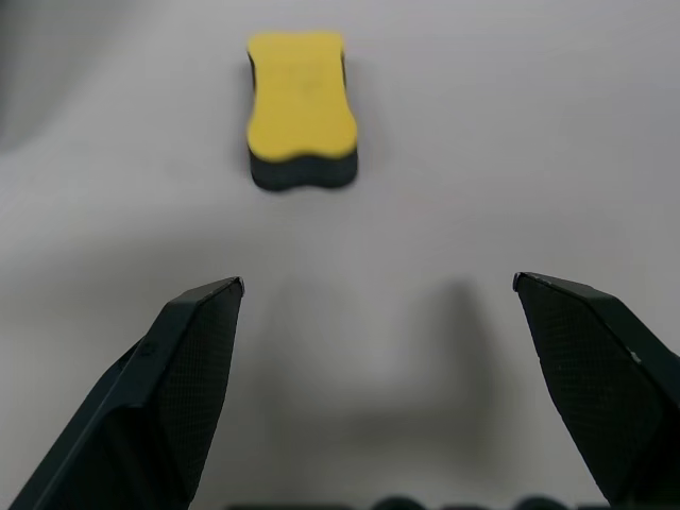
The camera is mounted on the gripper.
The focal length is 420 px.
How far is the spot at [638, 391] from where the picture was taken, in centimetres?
6.3
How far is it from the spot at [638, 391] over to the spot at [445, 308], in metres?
0.065
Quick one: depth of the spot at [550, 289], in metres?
0.088
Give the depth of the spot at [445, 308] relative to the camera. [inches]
5.0
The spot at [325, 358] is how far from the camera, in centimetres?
11.8
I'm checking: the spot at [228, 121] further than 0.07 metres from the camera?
yes
